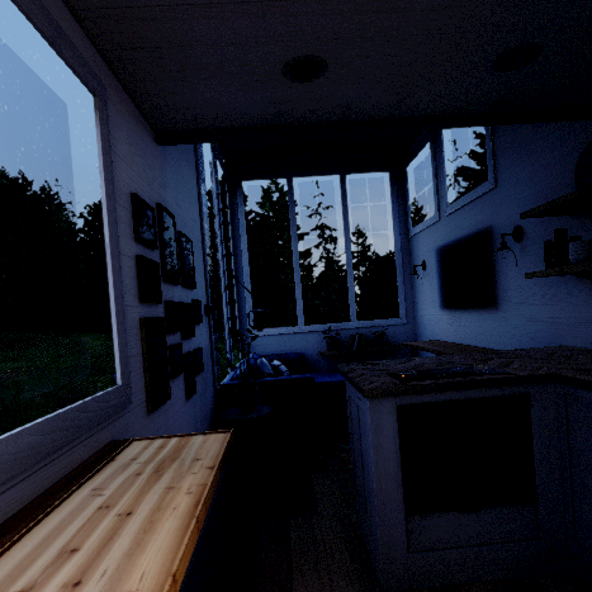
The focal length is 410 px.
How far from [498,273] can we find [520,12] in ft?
8.68

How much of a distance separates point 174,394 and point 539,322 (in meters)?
2.93

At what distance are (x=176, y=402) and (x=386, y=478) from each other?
4.15 feet

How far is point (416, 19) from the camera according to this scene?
5.50 feet

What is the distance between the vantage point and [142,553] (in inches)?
28.9

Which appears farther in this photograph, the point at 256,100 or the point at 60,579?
the point at 256,100

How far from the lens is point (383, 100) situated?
2.29 m

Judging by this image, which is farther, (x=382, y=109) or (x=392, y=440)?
(x=382, y=109)

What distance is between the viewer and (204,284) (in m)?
3.69

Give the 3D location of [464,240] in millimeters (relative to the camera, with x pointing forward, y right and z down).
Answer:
(4594, 1896, -613)

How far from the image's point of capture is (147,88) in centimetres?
200

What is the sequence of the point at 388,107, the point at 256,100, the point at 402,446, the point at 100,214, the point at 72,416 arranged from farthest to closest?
the point at 100,214 → the point at 402,446 → the point at 388,107 → the point at 256,100 → the point at 72,416

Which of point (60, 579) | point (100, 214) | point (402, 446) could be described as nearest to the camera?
point (60, 579)

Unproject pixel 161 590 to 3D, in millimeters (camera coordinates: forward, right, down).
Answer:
(626, -215, 472)

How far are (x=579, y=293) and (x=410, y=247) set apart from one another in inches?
144

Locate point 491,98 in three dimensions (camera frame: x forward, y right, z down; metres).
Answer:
(2.36, 1.11, -1.11)

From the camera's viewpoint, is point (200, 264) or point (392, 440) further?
point (200, 264)

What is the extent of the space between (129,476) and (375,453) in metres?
1.29

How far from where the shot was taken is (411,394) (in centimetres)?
205

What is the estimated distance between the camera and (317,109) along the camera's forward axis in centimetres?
233

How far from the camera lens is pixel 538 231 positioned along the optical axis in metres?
3.31

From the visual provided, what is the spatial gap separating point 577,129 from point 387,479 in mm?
2669

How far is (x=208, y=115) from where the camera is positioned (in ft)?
7.57
